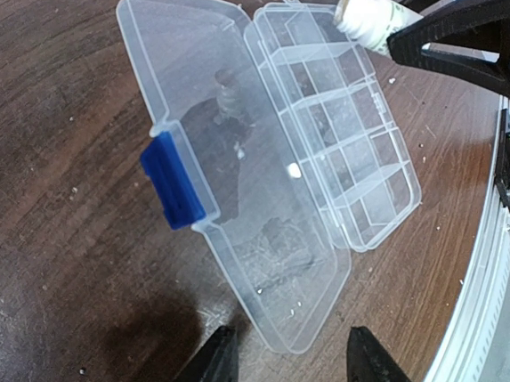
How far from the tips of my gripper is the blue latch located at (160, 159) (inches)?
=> 2.8 inches.
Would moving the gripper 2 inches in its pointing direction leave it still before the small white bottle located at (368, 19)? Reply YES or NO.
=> YES.
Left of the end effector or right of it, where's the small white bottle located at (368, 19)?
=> Right.
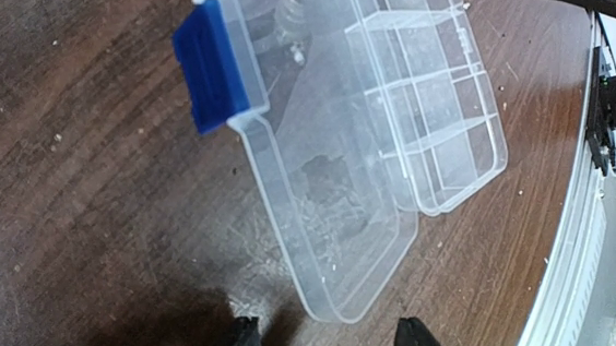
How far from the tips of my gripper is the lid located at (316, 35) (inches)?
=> 3.7 inches.
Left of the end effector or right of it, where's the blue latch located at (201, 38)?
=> Left.
